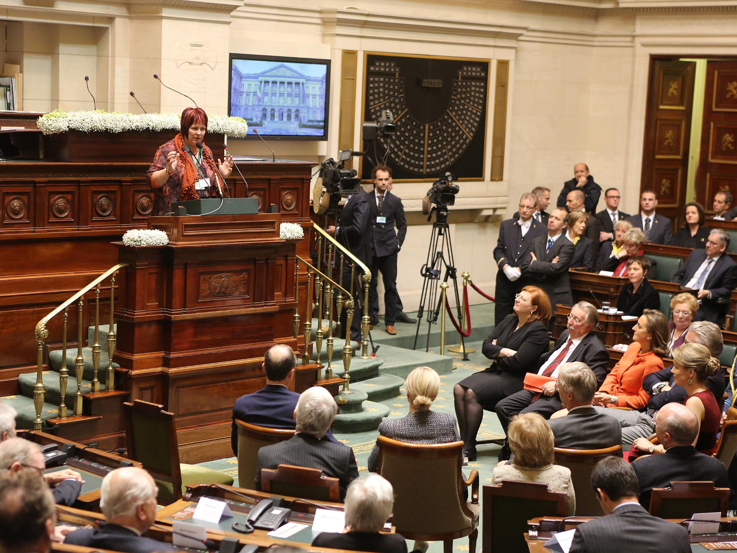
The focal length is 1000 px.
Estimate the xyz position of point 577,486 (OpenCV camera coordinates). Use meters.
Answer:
(0.98, 0.98, 4.69)

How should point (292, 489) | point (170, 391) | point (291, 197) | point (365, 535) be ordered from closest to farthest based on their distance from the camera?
point (365, 535), point (292, 489), point (170, 391), point (291, 197)

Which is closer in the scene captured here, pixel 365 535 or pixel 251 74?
pixel 365 535

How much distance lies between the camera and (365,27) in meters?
10.7

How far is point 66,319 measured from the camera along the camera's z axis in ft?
19.2

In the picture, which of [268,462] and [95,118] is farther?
[95,118]

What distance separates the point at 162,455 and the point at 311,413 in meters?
0.88

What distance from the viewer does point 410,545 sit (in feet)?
17.0

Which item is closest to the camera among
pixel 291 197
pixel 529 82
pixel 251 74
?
pixel 291 197

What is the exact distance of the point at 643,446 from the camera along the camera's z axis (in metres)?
4.99

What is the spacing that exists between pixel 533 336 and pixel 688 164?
298 inches

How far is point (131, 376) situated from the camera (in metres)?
6.05

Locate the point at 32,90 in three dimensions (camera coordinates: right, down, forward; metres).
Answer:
(-3.01, -1.66, 8.95)

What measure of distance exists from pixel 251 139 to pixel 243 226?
360 centimetres

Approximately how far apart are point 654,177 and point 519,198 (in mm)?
1749

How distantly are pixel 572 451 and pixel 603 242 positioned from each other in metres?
5.29

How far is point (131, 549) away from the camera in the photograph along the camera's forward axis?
321 cm

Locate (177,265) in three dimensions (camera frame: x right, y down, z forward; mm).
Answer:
(-1165, -66, 6107)

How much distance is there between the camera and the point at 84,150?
6.75m

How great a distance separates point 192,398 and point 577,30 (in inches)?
340

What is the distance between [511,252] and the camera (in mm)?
9310

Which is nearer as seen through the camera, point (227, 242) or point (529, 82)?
point (227, 242)

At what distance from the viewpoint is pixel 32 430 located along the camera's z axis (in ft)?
16.5
